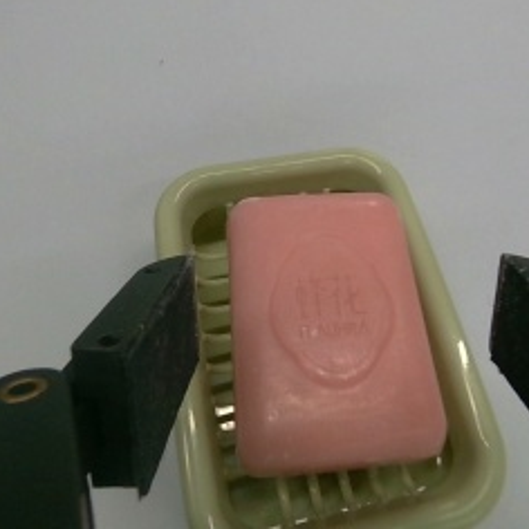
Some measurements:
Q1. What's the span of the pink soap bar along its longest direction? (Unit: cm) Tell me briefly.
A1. around 7.1 cm

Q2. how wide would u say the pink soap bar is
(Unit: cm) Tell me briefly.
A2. Maybe 4.9 cm.

